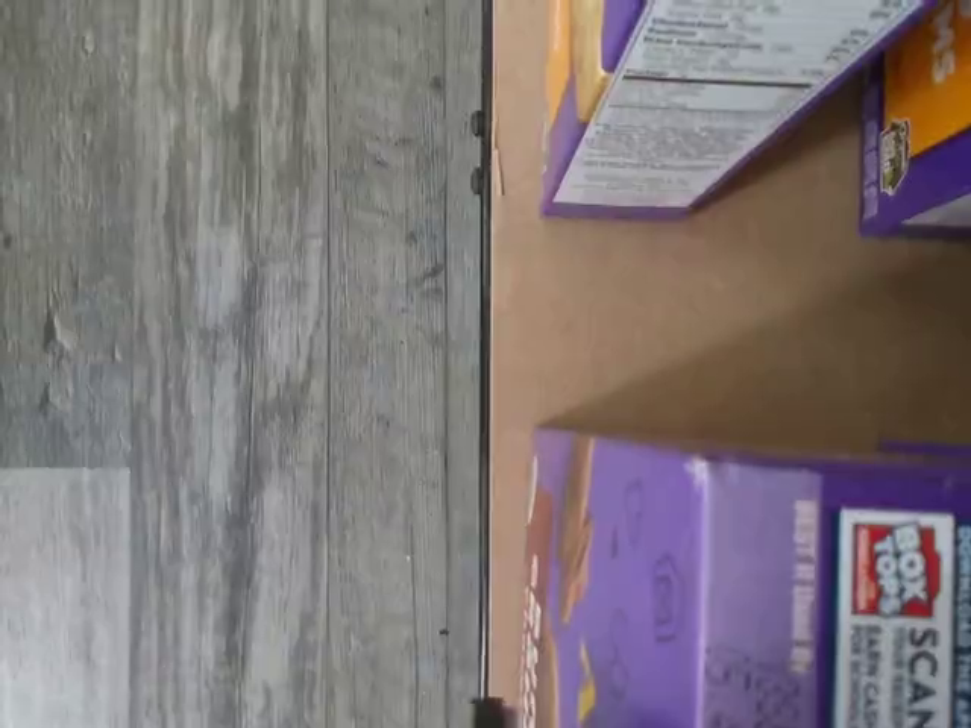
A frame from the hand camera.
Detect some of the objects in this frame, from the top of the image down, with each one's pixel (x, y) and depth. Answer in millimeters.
1. purple snack box: [656, 105]; 189 mm
2. purple snack box: [917, 149]; 265 mm
3. purple snack box: [666, 587]; 112 mm

